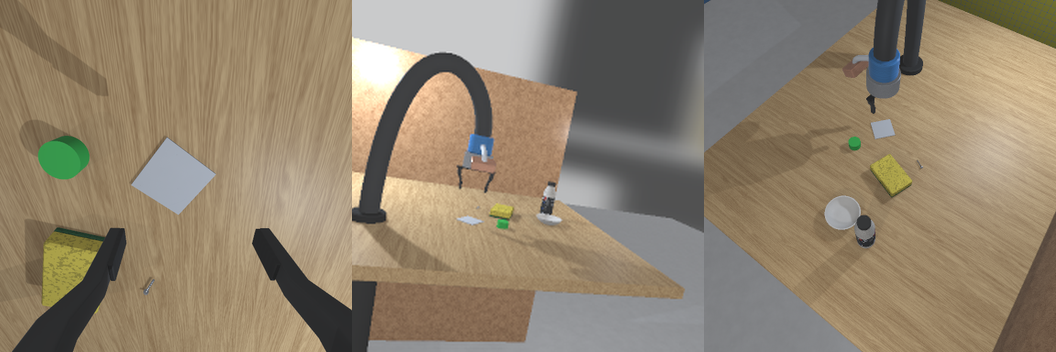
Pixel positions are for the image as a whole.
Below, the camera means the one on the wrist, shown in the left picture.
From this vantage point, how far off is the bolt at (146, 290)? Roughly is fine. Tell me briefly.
The distance from the camera to the bolt at (146, 290) is 26 centimeters.
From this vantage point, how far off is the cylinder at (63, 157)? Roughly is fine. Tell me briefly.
The distance from the camera to the cylinder at (63, 157) is 16 centimeters.
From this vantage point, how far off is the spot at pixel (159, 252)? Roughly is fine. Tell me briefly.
The distance from the camera to the spot at pixel (159, 252) is 24 centimeters.
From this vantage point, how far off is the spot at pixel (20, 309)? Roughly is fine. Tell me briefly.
The distance from the camera to the spot at pixel (20, 309) is 28 centimeters.
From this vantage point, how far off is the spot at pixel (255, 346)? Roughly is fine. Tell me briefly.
The distance from the camera to the spot at pixel (255, 346) is 33 centimeters.
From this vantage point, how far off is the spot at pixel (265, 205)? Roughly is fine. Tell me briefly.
The distance from the camera to the spot at pixel (265, 205) is 21 centimeters.
